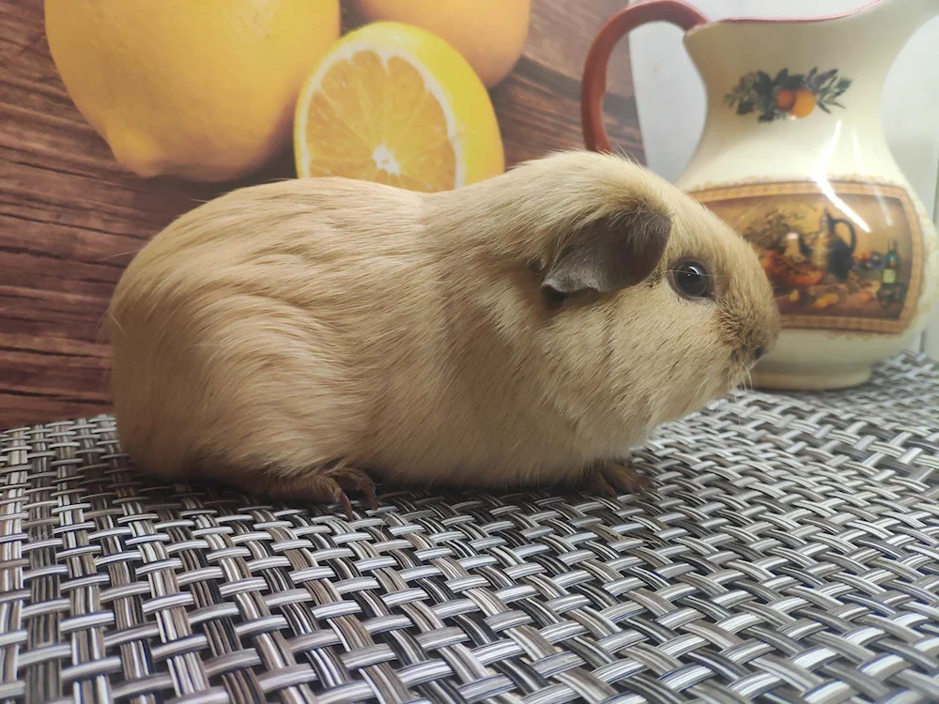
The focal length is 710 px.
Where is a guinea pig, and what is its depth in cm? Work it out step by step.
Location: (433, 330)
Endpoints: (114, 363), (771, 298)
Apparent span = √((771 − 114)² + (363 − 298)²) = 660 px
True span ≈ 22.0 cm
Distance = focal length × true span ÷ apparent span = 710 × 22.0 ÷ 660 = 23.7 cm
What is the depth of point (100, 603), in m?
0.17
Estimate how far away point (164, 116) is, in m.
0.34
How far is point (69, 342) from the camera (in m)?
0.34
